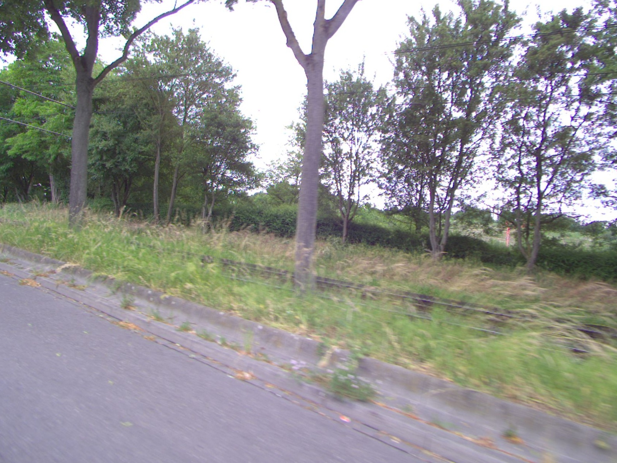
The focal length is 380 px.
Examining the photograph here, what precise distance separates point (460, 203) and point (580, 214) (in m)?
5.84

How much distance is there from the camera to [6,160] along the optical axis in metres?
39.0

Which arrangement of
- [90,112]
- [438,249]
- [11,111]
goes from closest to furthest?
1. [90,112]
2. [438,249]
3. [11,111]

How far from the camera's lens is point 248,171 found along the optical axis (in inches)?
999

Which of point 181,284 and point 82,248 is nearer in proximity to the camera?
point 181,284

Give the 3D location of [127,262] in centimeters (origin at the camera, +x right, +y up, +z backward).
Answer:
(-316, -52, -664)

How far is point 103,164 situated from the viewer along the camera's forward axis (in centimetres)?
2709

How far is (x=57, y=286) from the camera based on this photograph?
7.13 metres

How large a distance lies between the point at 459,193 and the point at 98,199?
2865 centimetres

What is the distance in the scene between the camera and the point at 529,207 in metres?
18.5

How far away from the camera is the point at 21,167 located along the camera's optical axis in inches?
1560

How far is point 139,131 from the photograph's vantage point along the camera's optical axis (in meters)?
27.5

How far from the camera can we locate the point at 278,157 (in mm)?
31679

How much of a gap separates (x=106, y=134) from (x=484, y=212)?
1024 inches

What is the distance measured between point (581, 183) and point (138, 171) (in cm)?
2907

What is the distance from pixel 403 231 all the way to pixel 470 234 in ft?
11.8

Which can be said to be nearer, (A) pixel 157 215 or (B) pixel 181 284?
(B) pixel 181 284

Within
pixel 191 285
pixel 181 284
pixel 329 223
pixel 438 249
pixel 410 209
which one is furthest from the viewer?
pixel 329 223

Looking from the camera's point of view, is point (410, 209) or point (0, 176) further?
point (0, 176)

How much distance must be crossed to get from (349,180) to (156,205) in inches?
538

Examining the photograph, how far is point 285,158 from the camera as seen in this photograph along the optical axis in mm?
29520

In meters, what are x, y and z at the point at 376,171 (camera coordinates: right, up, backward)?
(3.58, 3.04, -20.18)

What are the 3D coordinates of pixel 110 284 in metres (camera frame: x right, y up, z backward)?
(-3.56, -0.92, -6.84)
